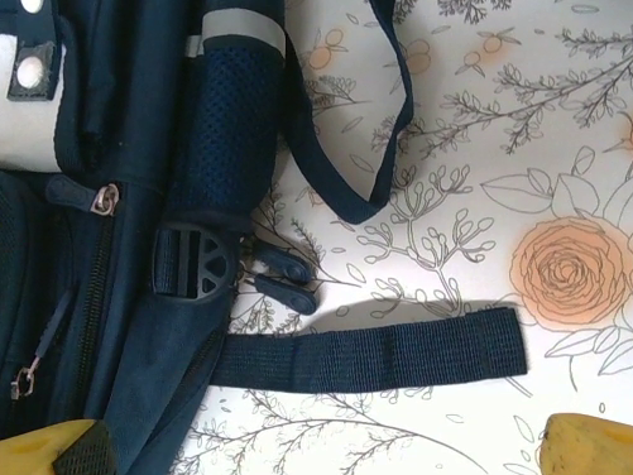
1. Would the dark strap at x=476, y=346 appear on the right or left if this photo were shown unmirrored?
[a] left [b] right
b
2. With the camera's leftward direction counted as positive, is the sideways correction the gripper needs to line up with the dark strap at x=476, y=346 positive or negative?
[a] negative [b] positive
a
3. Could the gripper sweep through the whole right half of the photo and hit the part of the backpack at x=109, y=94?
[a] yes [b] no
b
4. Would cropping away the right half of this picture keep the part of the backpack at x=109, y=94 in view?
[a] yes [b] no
a
